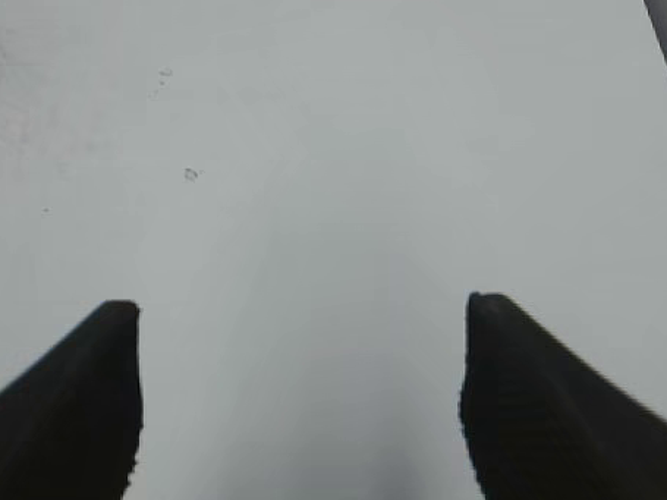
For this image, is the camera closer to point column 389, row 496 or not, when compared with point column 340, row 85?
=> Yes.
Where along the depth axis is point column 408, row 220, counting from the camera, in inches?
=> 15.9 inches.
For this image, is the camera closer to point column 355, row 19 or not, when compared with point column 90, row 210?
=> No.
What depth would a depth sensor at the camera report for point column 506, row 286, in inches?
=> 15.3 inches.
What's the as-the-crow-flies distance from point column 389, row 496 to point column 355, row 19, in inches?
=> 12.4 inches.
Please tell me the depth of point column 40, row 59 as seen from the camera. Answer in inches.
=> 17.2 inches.
